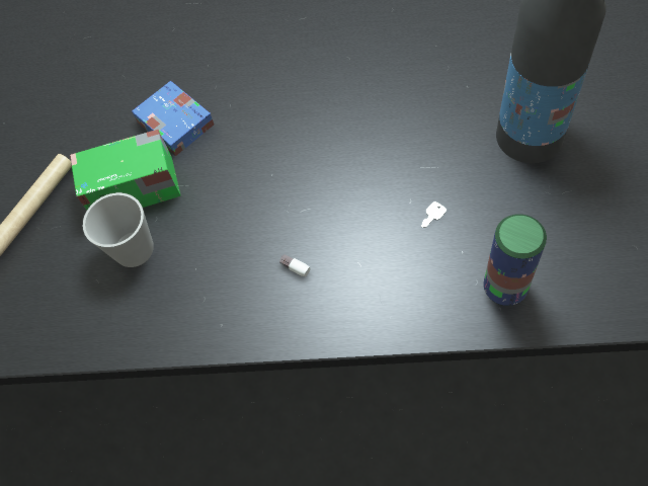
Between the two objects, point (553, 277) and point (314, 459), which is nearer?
point (553, 277)

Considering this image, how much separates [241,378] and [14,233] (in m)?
0.672

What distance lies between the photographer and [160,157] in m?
0.950

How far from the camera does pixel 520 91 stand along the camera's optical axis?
86.6 centimetres

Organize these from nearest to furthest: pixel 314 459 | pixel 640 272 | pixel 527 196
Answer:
pixel 640 272
pixel 527 196
pixel 314 459

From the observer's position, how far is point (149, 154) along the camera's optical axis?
0.954 metres

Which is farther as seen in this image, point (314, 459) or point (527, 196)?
point (314, 459)

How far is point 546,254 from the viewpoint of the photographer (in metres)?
0.910

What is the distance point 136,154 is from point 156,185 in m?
0.047

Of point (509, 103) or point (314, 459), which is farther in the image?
point (314, 459)

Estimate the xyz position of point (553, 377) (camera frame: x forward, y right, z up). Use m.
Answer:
(1.477, 0.455, -0.266)

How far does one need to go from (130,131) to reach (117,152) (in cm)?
10.8

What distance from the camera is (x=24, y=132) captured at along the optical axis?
3.529 feet

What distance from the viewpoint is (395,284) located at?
911 mm

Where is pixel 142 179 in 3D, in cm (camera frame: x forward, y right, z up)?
(94.4, -23.1, 8.0)

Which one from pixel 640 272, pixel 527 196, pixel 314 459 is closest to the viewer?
pixel 640 272

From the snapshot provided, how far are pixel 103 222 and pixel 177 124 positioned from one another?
0.589 ft

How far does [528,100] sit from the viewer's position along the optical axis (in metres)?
0.870

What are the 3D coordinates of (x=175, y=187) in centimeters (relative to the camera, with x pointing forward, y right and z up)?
(97.9, -19.5, 7.3)

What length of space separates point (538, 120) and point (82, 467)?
111.4 centimetres

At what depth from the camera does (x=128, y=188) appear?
0.952m

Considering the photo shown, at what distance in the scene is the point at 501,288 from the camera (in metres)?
0.843

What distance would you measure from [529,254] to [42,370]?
1.926ft
